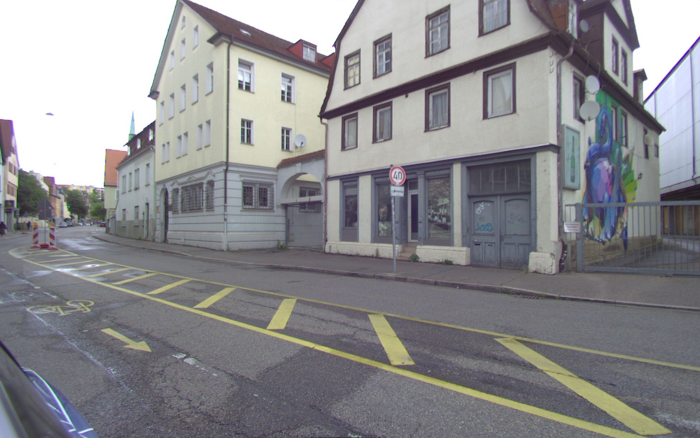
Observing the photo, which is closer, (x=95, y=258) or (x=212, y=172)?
(x=95, y=258)

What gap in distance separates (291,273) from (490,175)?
8.30m

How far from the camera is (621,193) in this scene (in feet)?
49.8

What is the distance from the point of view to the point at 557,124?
36.0 ft

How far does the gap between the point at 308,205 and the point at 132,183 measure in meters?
22.1

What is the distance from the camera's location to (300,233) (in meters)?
22.2

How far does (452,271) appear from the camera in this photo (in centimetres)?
1121

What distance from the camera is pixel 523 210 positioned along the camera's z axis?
1130 centimetres

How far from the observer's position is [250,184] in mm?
20171

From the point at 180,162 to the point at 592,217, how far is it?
2219cm

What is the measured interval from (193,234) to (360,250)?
11.5m

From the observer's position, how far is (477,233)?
1234cm

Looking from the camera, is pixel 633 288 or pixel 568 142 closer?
pixel 633 288

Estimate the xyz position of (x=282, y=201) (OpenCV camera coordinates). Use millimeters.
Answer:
(-3549, -918, 20690)

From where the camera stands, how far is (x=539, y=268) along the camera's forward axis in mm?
10463

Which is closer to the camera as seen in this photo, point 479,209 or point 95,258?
point 479,209

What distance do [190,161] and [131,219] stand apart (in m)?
16.2

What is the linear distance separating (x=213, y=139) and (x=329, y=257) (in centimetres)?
942

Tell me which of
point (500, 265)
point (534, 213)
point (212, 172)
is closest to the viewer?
point (534, 213)

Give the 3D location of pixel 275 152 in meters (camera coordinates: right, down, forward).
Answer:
(-3.97, -3.66, 20.90)

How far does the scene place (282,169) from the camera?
20703 millimetres

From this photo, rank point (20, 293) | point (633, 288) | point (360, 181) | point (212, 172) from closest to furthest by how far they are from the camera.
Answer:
point (20, 293), point (633, 288), point (360, 181), point (212, 172)

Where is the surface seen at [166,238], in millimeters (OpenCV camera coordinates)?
(-13087, 1493, 26705)
